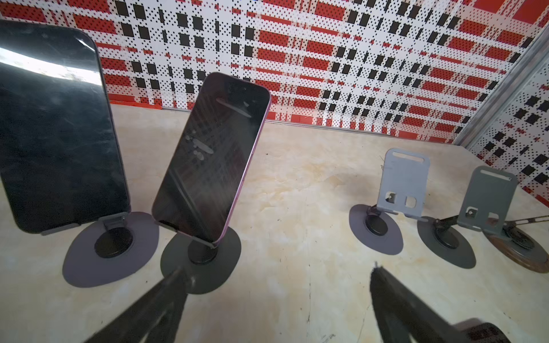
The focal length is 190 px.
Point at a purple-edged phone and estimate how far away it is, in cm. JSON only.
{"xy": [199, 191], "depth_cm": 17.8}
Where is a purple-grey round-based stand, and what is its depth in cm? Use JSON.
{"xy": [88, 270], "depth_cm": 19.4}
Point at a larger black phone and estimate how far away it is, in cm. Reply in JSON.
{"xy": [61, 170], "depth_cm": 15.7}
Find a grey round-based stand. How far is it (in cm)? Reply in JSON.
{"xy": [208, 274], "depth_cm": 21.0}
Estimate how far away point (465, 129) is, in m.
0.636
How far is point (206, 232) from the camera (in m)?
0.172
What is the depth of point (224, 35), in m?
0.433
